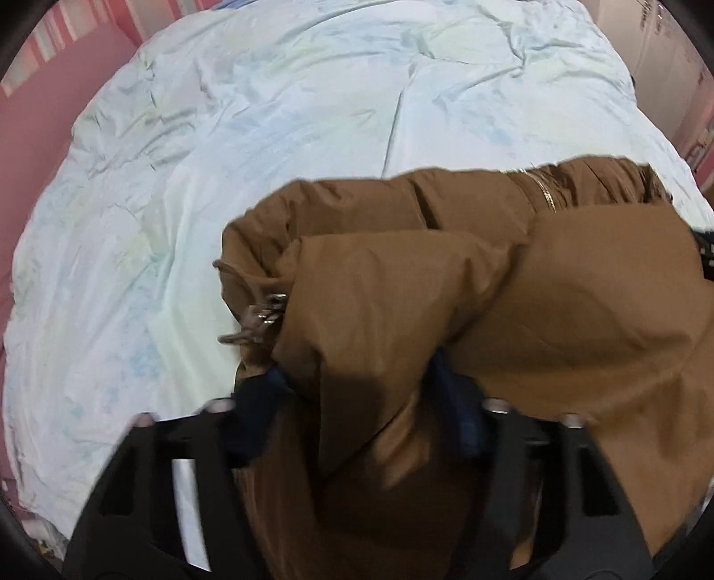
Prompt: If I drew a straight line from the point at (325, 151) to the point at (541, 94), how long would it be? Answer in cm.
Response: 52 centimetres

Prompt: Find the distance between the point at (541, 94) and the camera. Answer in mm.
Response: 401 millimetres

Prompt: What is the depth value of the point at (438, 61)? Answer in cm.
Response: 43 centimetres

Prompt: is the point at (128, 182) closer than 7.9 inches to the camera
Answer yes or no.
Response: No

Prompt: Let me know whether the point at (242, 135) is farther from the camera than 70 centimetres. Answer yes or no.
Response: No

